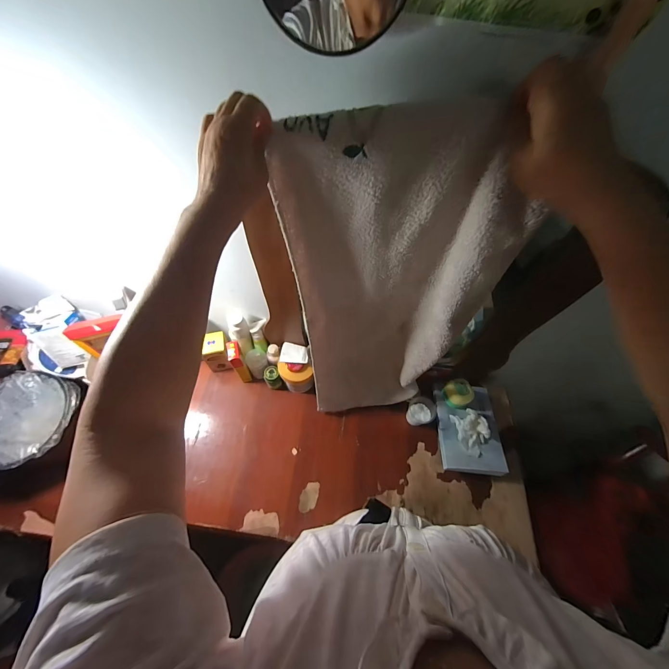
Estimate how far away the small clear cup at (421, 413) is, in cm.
73.1
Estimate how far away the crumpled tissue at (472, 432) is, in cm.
68.1
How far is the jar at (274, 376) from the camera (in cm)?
74.9
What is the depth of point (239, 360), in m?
0.715
